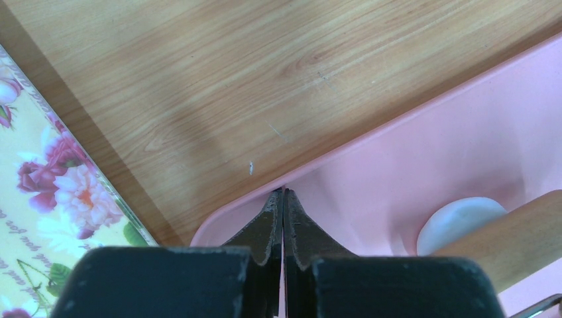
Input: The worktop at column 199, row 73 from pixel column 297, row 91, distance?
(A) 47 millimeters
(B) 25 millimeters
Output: A
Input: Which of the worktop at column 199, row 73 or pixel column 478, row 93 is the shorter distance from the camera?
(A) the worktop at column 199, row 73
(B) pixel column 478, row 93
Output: A
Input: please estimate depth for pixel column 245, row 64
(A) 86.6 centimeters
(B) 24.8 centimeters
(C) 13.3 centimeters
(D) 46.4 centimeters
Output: C
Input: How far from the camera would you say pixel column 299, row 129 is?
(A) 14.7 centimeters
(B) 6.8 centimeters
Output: A
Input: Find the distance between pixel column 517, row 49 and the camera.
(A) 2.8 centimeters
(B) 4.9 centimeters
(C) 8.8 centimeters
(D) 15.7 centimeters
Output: D
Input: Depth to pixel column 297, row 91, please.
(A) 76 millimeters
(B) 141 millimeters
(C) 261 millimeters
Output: B
